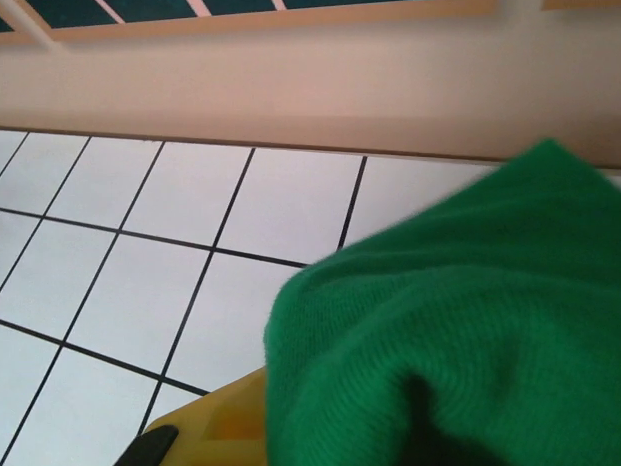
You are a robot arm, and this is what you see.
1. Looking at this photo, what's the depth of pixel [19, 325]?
about 0.33 m
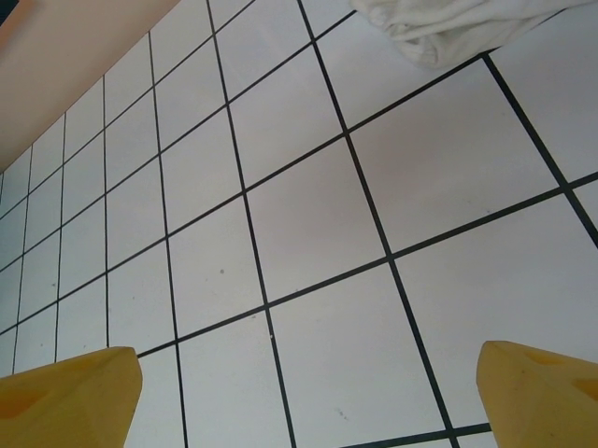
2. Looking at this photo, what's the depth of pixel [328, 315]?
about 0.25 m
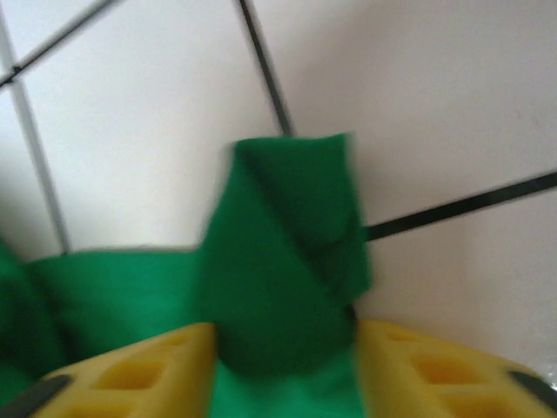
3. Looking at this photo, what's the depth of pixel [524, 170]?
about 0.08 m
